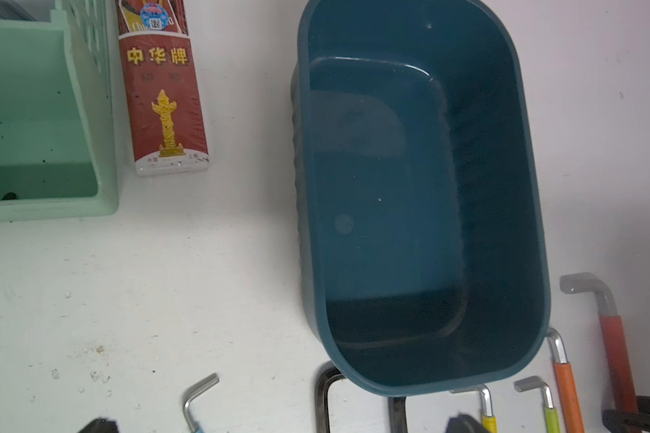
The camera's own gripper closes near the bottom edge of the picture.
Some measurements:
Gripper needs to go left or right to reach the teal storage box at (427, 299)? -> right
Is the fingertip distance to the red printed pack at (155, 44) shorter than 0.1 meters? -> no
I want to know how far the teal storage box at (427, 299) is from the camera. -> approx. 0.275 meters
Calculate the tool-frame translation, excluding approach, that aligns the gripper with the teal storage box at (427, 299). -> right: 0.116 meters, then down: 0.077 meters
